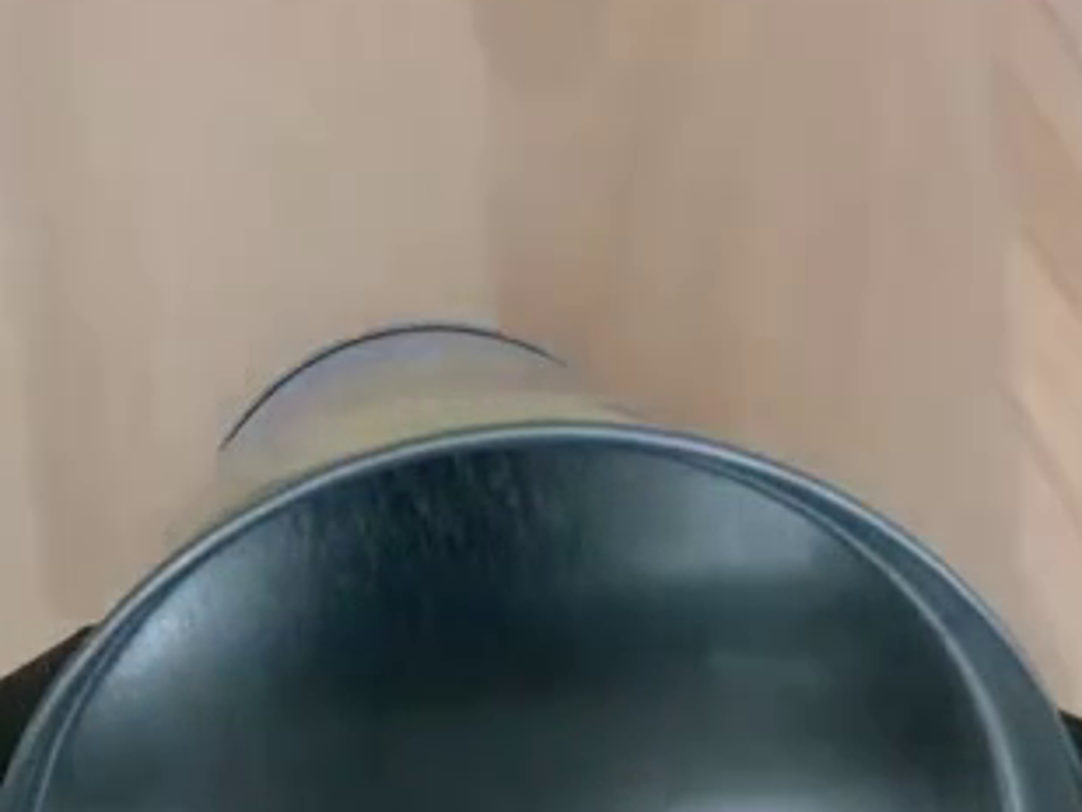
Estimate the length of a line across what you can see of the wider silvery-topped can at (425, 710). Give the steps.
True size ≈ 6.1 cm
Opposite edges: (43, 710), (1052, 710)
Size in the image = 1052 − 43 = 1009 px
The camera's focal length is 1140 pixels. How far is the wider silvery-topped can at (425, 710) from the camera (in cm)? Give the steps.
Distance from the camera = focal length × true size / size in the image = 1140 × 6.1 / 1009 = 6.9 cm
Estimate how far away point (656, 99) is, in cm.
18.3
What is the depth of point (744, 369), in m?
0.19
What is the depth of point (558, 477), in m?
0.07
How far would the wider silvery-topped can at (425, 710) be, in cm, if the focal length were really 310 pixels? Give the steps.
Distance from the camera = focal length × true size / size in the image = 310 × 6.1 / 1009 = 1.9 cm
